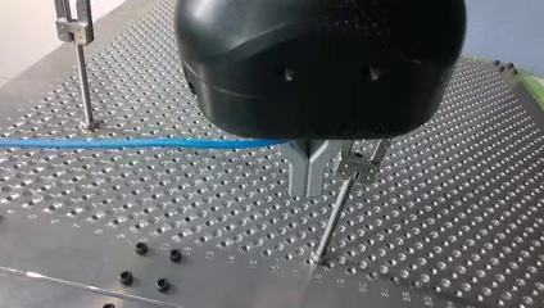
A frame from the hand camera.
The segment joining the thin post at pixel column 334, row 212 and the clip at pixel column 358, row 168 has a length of 54mm.
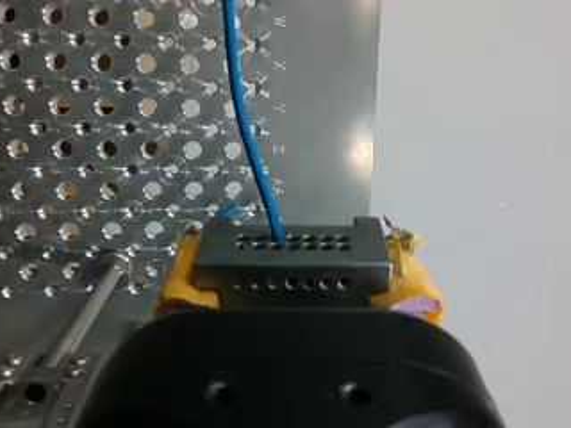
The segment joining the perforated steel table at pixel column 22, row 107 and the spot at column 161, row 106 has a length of 63mm.
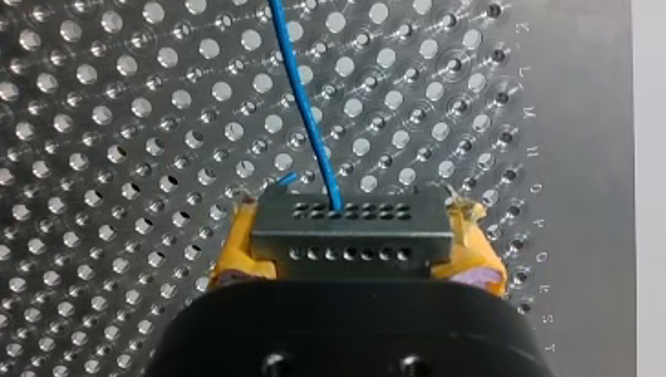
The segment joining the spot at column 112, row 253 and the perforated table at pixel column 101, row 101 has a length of 83mm.
